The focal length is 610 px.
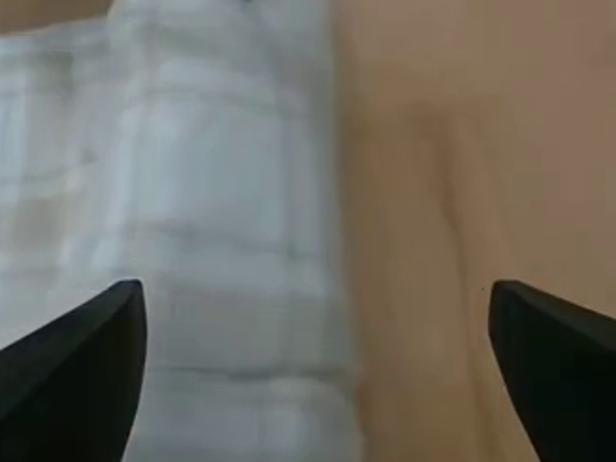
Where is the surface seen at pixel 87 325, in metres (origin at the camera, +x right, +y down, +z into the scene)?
(-0.031, 0.013, 0.084)

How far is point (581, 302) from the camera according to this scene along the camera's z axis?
18.5 centimetres

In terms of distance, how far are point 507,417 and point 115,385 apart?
0.124 meters

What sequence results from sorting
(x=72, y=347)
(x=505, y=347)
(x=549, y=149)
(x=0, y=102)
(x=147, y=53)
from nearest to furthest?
(x=72, y=347) → (x=505, y=347) → (x=147, y=53) → (x=549, y=149) → (x=0, y=102)

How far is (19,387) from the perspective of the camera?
0.216 feet

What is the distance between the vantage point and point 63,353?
74 mm

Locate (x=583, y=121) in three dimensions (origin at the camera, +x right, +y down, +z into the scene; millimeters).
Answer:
(91, -36, 208)

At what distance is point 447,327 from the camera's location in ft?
0.612

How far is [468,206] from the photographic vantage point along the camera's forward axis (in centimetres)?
20.1

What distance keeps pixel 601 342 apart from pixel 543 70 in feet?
0.518

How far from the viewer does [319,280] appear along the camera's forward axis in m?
0.168

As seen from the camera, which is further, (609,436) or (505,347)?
(505,347)

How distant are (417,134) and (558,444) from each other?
0.137 metres

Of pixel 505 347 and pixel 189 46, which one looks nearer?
pixel 505 347

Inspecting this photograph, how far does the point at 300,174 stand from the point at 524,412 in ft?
0.313

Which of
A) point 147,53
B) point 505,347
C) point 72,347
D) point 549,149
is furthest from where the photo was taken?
point 549,149

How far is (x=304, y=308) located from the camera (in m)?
0.163

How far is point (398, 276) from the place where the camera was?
0.194 m

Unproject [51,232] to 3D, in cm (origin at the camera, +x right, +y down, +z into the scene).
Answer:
(-9.1, 0.1, 21.1)

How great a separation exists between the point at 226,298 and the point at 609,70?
0.506 feet

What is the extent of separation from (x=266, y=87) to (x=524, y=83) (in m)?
0.095

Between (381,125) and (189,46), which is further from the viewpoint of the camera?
(381,125)

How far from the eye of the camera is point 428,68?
22.2cm
